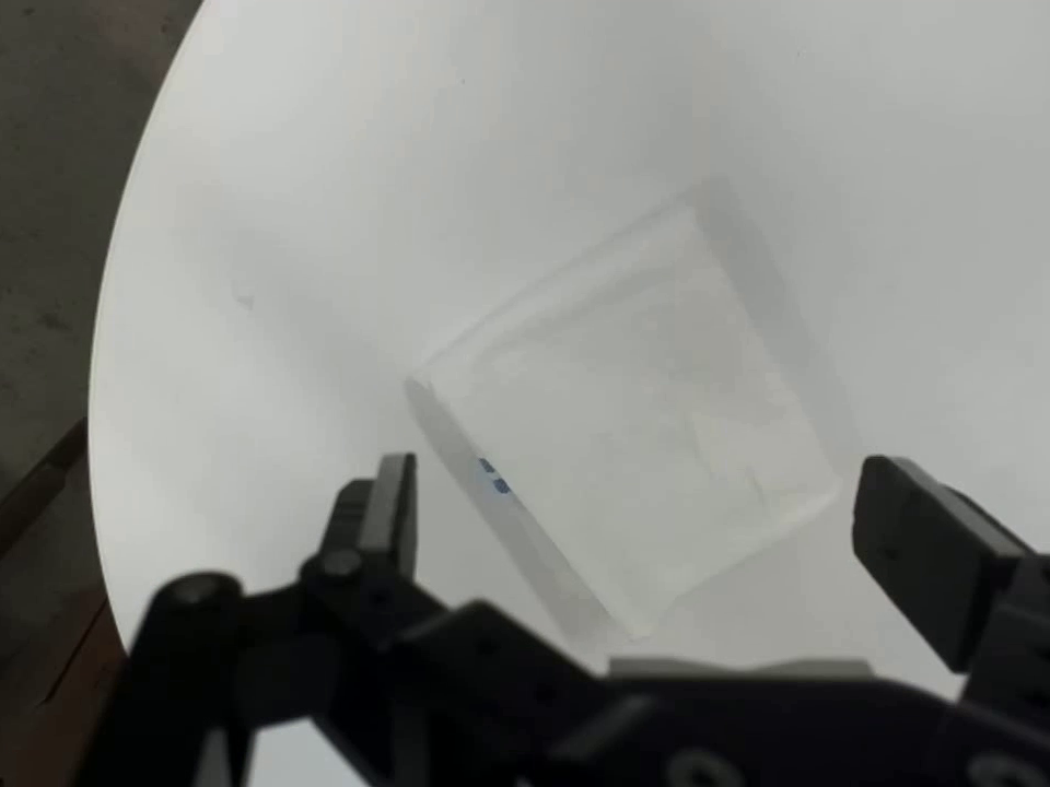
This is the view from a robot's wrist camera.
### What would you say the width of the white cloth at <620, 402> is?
0.164 m

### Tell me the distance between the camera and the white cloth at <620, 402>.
0.369 m

